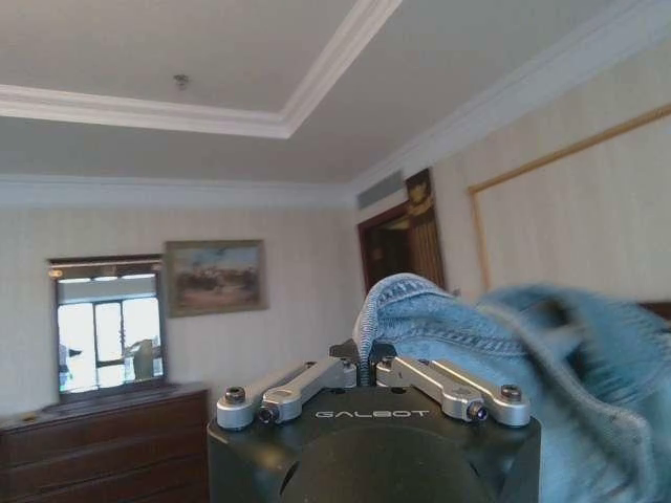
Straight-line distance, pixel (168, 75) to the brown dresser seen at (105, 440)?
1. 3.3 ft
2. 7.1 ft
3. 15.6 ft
2. 7.1 ft
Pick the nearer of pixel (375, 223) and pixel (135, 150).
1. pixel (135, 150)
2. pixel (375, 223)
1. pixel (135, 150)
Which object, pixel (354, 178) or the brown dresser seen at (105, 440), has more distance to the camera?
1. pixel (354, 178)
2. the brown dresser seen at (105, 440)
1. pixel (354, 178)
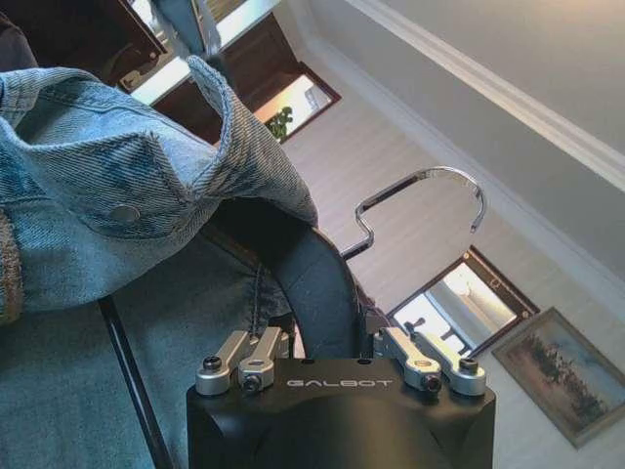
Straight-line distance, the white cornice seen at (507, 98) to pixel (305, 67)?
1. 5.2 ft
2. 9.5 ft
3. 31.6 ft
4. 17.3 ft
2. 9.5 ft
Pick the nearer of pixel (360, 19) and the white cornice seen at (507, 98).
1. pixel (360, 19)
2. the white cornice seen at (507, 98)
2. the white cornice seen at (507, 98)
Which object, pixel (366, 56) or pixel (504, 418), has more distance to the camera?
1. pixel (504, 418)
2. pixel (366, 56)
2. pixel (366, 56)
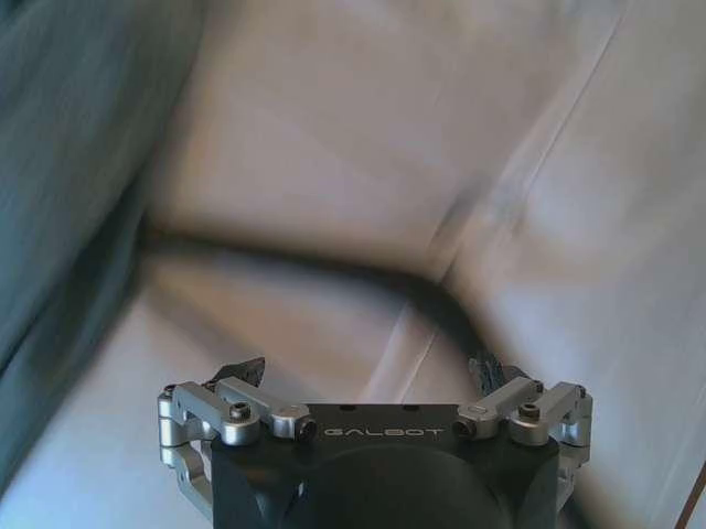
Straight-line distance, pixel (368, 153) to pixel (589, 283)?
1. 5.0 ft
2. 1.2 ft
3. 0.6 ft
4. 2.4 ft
3. 0.6 ft
